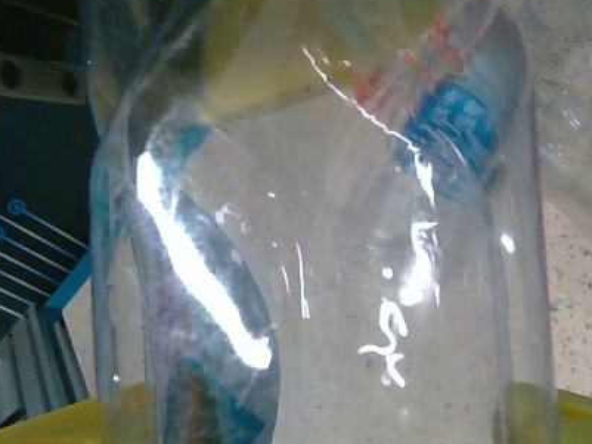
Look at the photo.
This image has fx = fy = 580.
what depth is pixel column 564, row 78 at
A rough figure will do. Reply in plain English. Estimated at 36 cm.
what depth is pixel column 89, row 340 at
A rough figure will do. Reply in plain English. Estimated at 58 cm.
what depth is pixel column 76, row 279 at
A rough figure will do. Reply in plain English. Estimated at 71 cm.
